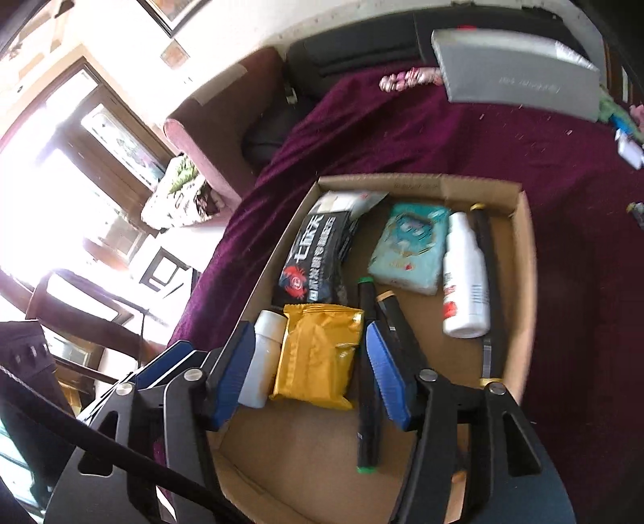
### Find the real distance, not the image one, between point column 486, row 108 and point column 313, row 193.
It's about 28.8 centimeters.

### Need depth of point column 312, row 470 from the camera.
About 13.3 centimeters from the camera.

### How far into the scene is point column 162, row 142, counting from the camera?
Its depth is about 239.8 centimeters.

